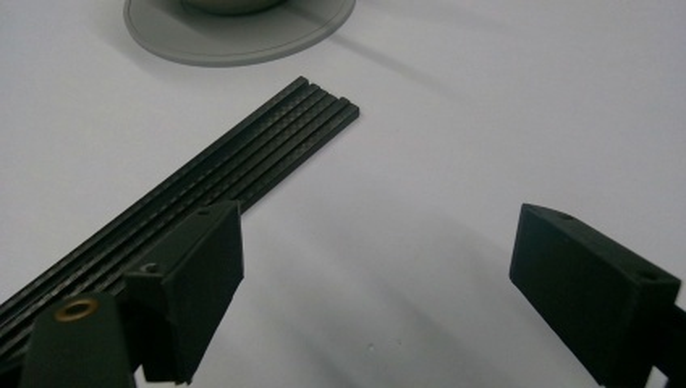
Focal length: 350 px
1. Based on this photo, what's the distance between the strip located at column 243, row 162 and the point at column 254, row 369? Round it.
9 centimetres.
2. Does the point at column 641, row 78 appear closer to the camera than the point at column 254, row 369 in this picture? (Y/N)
N.
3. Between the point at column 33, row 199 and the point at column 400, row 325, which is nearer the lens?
The point at column 400, row 325.
